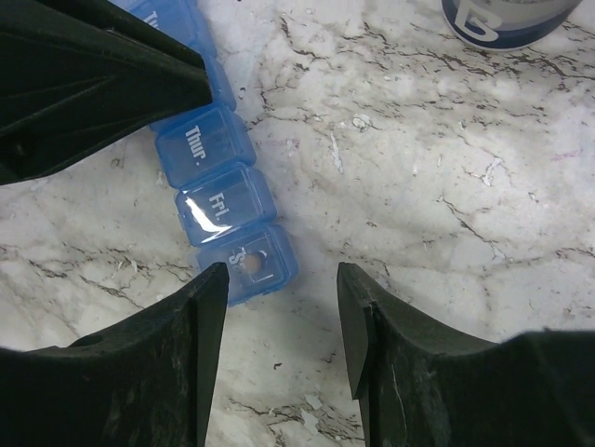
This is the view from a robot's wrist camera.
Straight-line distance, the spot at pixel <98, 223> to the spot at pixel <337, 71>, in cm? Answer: 15.4
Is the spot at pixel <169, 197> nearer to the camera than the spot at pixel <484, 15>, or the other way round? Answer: spot at pixel <484, 15>
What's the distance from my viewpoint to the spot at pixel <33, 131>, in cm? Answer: 13.0
